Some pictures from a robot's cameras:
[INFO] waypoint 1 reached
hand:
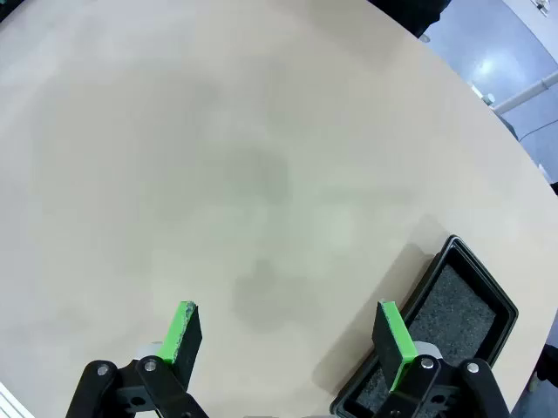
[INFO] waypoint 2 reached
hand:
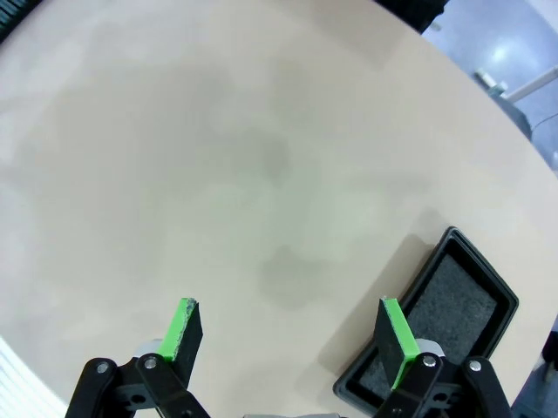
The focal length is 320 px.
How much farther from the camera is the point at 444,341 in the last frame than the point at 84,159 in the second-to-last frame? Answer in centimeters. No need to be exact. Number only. 4
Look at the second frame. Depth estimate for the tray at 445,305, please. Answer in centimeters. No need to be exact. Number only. 28
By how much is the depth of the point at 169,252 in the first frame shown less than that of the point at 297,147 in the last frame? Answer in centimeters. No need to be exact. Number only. 5
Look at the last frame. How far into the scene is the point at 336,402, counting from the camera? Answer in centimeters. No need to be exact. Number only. 27
